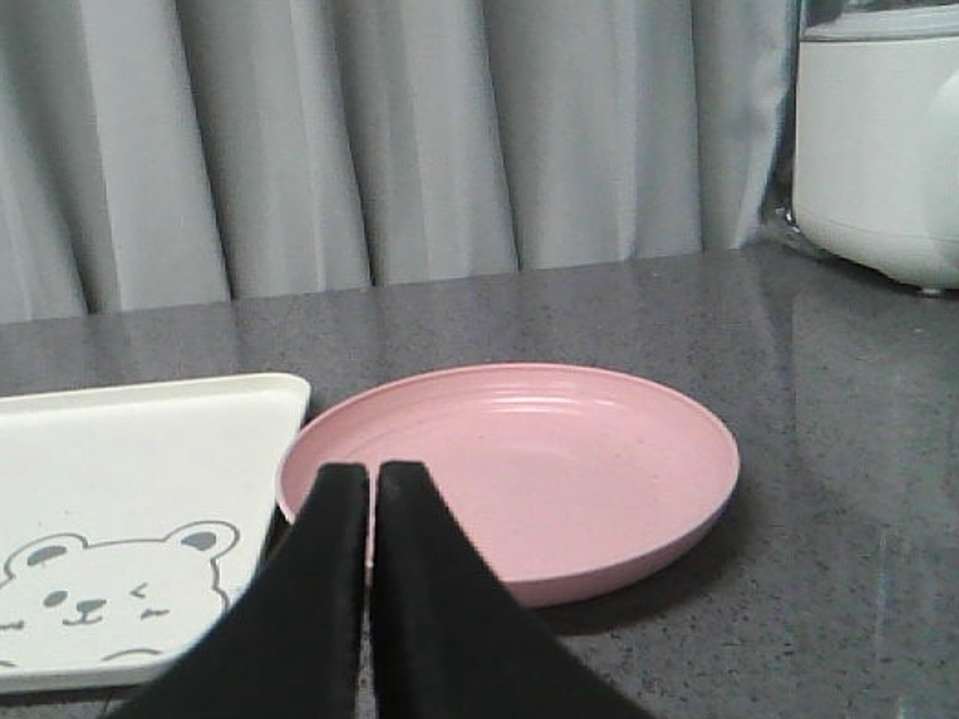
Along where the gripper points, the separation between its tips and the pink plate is 10 inches.
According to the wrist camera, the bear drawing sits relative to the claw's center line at 7 inches down.
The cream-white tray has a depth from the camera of 17 inches.
